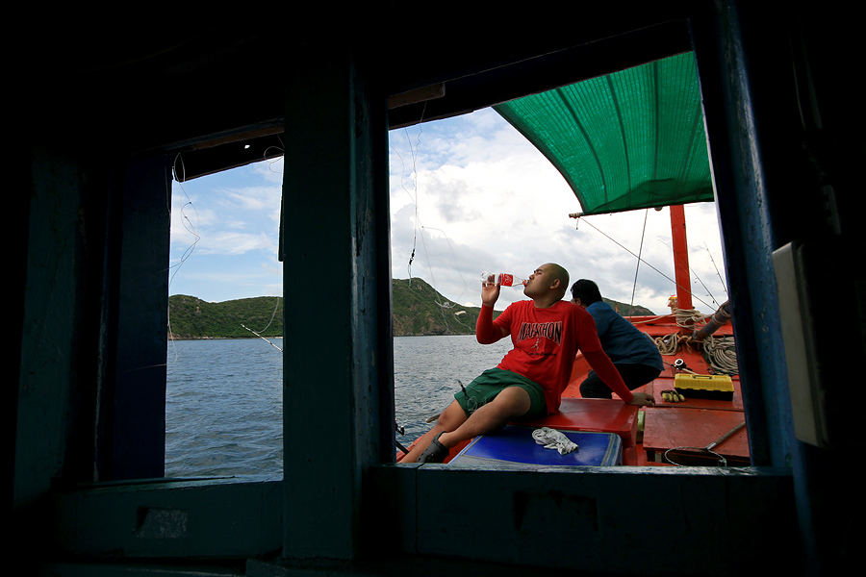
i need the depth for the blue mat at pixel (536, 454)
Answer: Roughly 8.3ft
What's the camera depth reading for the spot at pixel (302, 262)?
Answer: Roughly 6.6ft
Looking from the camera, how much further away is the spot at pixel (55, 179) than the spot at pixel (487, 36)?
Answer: Roughly 1.2ft
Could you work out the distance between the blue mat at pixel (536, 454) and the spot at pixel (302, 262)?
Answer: Roughly 5.1ft
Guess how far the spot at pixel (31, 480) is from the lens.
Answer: Roughly 7.6ft
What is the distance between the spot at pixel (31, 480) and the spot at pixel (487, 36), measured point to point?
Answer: Roughly 9.7ft
